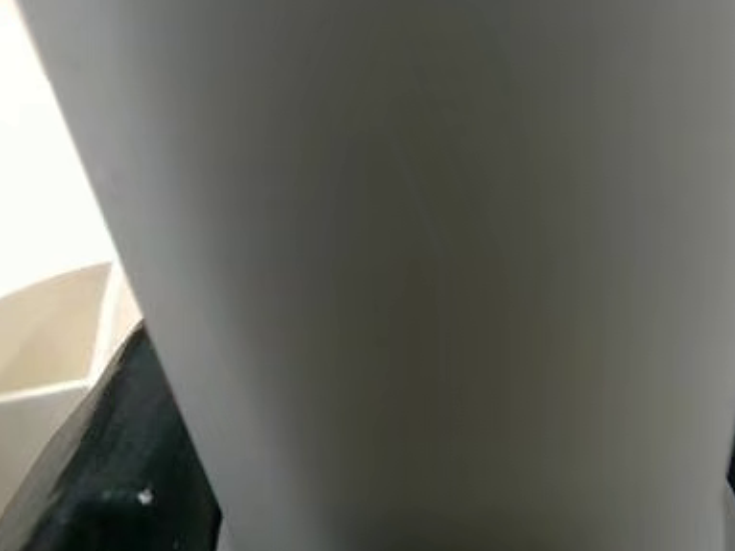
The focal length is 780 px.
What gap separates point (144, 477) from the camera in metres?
0.06

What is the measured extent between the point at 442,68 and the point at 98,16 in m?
0.02

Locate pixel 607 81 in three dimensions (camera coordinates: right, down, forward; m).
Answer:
(0.015, -0.012, 0.048)

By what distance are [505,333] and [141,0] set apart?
0.113 ft

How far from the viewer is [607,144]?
0.05 m

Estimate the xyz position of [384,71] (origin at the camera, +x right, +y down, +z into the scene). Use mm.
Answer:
(1, -13, 47)

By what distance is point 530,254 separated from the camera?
0.06 meters

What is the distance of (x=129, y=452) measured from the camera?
0.06 metres

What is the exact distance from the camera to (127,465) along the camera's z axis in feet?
0.20

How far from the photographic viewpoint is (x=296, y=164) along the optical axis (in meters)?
0.05

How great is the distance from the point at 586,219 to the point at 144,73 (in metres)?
0.03

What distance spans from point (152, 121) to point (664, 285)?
0.129ft

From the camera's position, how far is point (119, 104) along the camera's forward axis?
5.3cm

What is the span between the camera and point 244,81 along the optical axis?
4.8 cm

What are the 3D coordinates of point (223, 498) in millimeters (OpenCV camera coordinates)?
(-12, 18, 66)

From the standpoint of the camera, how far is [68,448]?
6.5cm
